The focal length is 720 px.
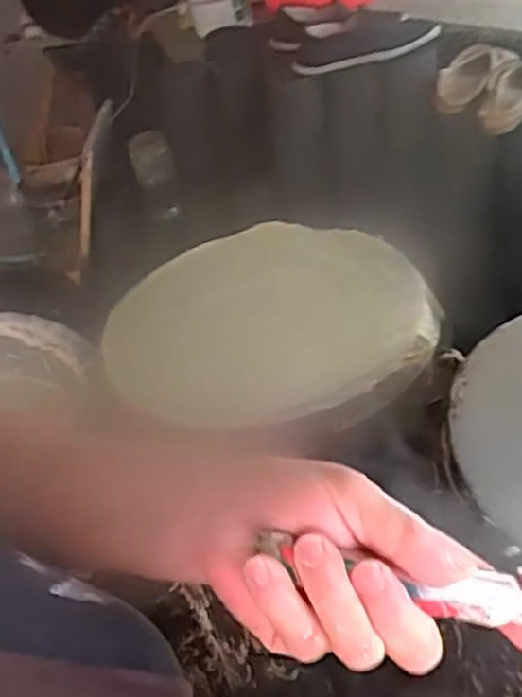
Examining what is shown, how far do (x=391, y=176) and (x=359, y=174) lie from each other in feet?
0.223

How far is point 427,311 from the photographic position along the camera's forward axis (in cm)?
79.5

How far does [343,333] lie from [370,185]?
0.851 m

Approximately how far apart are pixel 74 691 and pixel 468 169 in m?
1.385

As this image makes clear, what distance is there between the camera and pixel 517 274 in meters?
1.557

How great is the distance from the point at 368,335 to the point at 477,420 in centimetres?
16.3

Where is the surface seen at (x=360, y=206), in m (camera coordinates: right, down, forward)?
(0.225, -0.321, 1.611)

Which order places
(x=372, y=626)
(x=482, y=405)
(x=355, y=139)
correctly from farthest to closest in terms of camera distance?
(x=355, y=139)
(x=482, y=405)
(x=372, y=626)

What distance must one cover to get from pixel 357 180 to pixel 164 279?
2.470ft

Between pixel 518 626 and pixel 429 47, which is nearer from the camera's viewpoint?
pixel 518 626

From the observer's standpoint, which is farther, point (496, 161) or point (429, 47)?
point (496, 161)

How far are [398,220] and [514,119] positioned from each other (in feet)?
1.649

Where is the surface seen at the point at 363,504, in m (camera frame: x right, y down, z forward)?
(0.041, 0.062, 0.287)

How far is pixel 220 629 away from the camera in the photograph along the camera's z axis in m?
1.006

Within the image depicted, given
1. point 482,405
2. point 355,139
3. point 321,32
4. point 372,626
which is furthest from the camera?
point 355,139

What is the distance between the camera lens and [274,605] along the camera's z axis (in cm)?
27.1

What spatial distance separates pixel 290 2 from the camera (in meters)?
1.379

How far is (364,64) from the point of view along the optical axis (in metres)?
1.258

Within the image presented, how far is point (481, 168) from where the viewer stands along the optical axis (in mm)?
1441

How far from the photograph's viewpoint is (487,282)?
160.8cm

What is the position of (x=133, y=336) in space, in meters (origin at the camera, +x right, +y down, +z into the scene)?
(-0.148, -0.014, 0.837)

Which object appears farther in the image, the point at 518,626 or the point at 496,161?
the point at 496,161

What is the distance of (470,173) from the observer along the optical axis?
1461mm
